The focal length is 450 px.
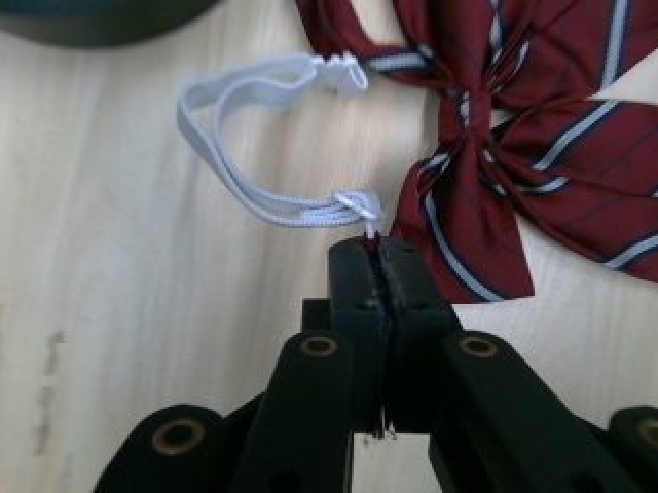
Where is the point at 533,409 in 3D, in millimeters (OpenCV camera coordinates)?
(27, 21, 58)

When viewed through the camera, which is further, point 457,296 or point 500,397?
point 457,296

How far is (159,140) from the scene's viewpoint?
16.1 centimetres

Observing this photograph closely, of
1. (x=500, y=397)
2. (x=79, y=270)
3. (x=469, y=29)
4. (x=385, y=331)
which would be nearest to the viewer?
(x=500, y=397)

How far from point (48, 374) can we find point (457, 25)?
196mm

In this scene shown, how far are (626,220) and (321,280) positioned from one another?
4.48 inches

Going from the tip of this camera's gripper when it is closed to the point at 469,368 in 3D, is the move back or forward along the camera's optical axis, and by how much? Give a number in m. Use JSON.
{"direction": "back", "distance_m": 0.045}

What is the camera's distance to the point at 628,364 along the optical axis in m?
0.172

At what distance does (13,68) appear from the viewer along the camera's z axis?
0.517 feet

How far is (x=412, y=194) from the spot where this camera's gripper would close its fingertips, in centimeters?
5.2

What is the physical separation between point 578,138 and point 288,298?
0.394ft

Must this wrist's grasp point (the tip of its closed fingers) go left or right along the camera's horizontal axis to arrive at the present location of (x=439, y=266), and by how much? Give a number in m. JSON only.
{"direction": "right", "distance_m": 0.029}

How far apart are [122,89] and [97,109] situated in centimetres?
1.2

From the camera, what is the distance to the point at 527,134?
156 mm

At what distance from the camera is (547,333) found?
171 millimetres

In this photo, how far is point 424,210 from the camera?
6.43 inches

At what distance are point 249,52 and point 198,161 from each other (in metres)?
0.043

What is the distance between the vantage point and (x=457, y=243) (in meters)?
0.155

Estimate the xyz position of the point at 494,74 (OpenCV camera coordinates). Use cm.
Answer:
(5.5, -5.7, 14.7)

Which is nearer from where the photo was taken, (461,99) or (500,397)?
(500,397)

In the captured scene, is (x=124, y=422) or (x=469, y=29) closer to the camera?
(x=469, y=29)

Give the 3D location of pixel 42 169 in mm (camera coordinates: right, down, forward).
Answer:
(-105, -28, 162)

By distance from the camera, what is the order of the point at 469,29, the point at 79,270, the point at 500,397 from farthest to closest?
1. the point at 79,270
2. the point at 469,29
3. the point at 500,397

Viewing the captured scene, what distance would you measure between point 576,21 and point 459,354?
0.142m

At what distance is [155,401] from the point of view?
17.3 centimetres

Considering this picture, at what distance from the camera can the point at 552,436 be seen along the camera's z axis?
53 mm

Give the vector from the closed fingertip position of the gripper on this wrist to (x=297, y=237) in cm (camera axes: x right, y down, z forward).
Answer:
(-2.2, -1.0, 5.3)
